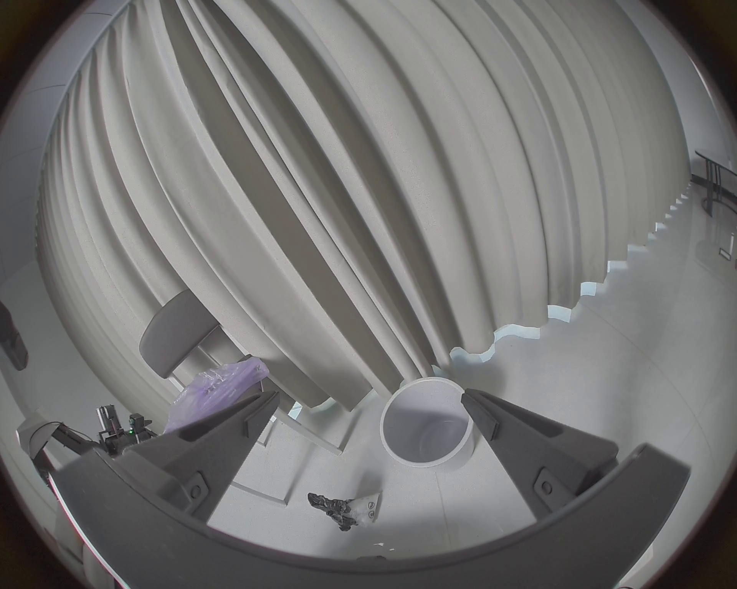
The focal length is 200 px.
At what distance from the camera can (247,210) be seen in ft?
1.353

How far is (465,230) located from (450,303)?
0.793ft

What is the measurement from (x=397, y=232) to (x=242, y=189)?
1.283ft

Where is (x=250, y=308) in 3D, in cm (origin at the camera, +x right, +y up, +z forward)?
(-35.6, -3.8, 53.9)

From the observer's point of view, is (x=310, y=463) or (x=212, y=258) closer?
(x=212, y=258)

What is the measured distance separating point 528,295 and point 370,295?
1.879 ft

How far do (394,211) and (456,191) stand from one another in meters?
0.192

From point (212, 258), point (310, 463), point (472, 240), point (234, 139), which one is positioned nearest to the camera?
point (234, 139)

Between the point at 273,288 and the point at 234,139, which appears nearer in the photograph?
the point at 234,139

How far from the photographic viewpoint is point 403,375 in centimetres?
68.0

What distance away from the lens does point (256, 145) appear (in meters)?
0.330

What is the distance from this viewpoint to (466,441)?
1.086 ft

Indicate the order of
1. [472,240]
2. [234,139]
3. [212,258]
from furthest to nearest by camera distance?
[472,240], [212,258], [234,139]

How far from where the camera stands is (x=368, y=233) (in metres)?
0.513

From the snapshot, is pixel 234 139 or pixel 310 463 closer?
pixel 234 139

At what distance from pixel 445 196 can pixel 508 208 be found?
0.665ft

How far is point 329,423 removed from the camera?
814 mm

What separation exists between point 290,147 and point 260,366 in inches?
23.15

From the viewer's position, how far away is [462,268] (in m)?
0.556

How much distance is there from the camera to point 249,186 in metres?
0.384

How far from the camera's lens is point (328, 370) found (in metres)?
0.716

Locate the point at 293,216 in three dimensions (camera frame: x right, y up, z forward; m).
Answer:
(-0.194, 0.201, 0.466)

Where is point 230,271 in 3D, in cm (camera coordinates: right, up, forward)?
(-39.7, 6.9, 49.3)
